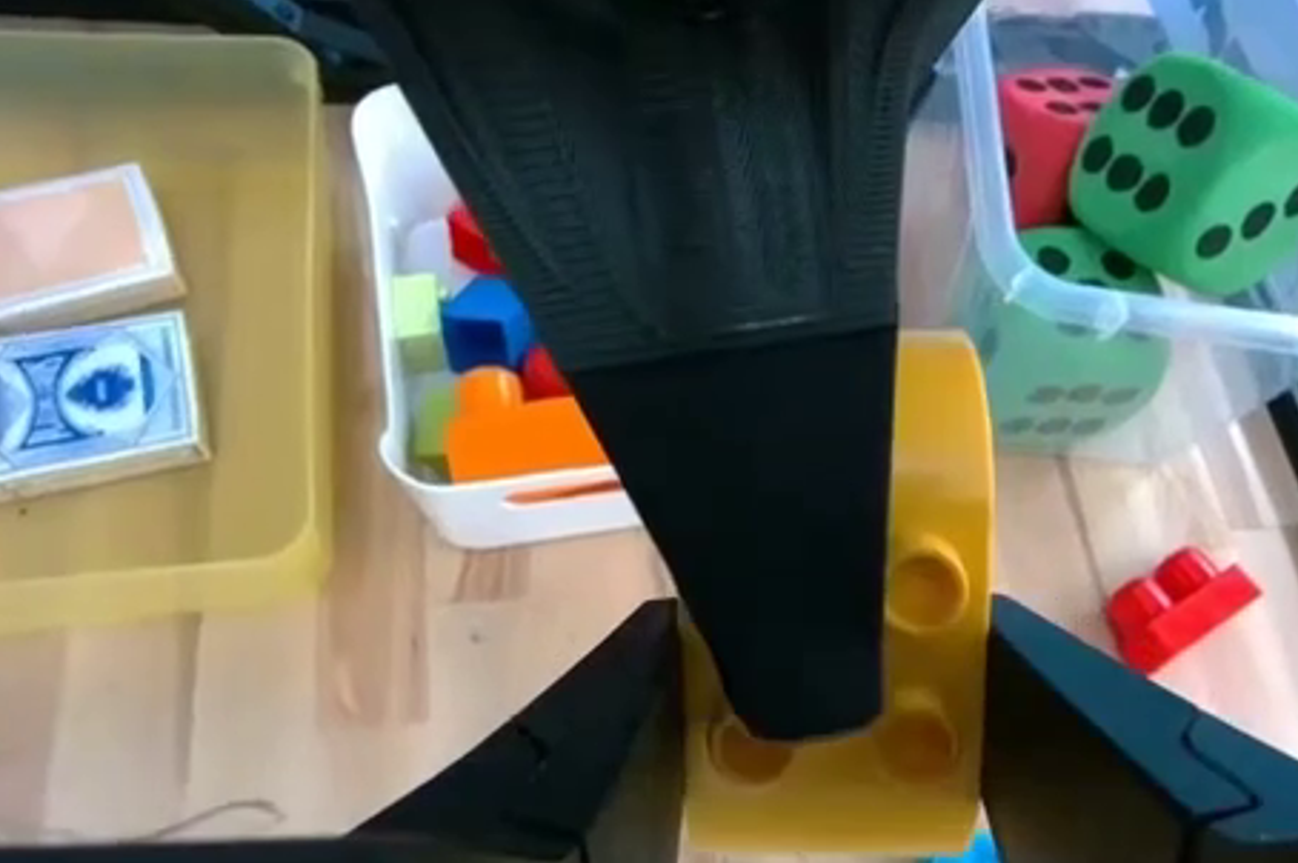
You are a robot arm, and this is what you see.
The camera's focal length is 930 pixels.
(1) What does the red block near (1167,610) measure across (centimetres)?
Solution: 3.8 cm
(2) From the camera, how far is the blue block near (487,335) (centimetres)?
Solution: 39.6 cm
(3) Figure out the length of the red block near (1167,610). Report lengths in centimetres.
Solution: 6.4 cm
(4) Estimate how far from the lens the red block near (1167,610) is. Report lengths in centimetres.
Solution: 41.8 cm
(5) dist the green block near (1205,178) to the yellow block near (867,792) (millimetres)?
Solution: 360 mm
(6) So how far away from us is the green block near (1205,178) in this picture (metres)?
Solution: 0.374 m
